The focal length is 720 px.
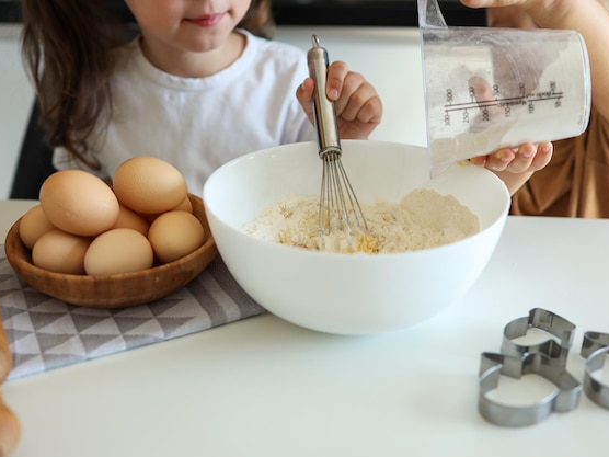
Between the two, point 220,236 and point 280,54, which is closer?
point 220,236

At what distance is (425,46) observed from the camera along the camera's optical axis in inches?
27.6

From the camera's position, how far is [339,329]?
67 centimetres

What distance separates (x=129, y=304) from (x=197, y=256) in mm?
84

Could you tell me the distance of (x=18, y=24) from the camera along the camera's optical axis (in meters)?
1.66

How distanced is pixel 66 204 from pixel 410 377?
15.1 inches

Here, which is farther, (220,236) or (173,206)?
(173,206)

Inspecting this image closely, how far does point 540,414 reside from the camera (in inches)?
23.3

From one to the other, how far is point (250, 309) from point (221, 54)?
0.80m

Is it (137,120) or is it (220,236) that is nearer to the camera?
(220,236)

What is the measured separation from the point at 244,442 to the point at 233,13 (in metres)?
0.82

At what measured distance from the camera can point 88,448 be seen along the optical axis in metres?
0.58

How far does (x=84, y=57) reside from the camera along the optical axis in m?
1.38

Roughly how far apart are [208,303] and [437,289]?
25 cm

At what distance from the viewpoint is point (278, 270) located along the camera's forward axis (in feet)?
2.06

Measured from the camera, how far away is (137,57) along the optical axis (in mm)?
1414

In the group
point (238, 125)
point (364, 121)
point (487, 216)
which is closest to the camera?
point (487, 216)

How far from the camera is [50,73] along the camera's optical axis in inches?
54.6

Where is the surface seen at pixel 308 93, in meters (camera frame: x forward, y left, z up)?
(0.93, 0.00, 0.17)

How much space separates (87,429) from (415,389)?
0.93ft

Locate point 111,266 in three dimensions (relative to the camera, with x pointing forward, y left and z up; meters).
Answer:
(0.72, 0.19, -0.04)

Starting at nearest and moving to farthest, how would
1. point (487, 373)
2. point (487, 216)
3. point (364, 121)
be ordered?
point (487, 373) < point (487, 216) < point (364, 121)

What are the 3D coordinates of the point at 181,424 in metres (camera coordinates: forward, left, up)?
(0.60, 0.10, -0.16)
